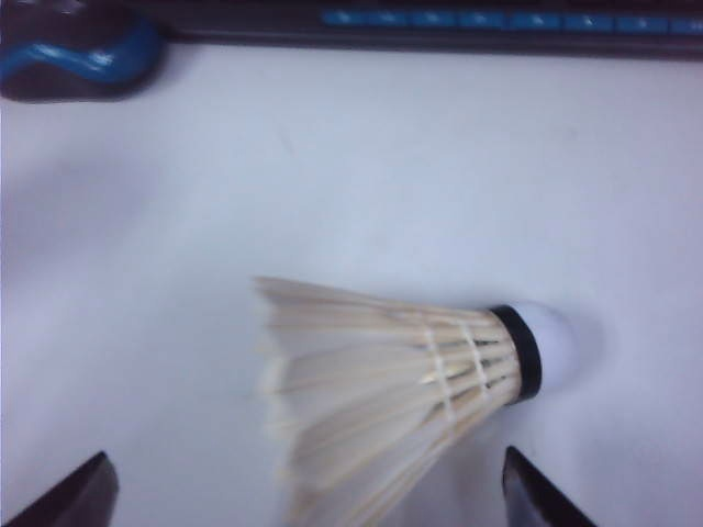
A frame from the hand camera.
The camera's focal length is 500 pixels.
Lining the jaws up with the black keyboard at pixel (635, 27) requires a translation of 12.3 centimeters right and 5.5 centimeters up.
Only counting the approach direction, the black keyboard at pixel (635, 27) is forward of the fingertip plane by 17.4 centimeters.
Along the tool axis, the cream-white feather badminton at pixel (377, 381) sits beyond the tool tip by 4.6 centimeters.
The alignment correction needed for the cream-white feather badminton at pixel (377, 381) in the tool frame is 1.4 centimeters right and 2.6 centimeters down.
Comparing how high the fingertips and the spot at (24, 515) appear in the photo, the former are higher.
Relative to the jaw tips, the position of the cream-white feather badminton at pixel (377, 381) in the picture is higher.
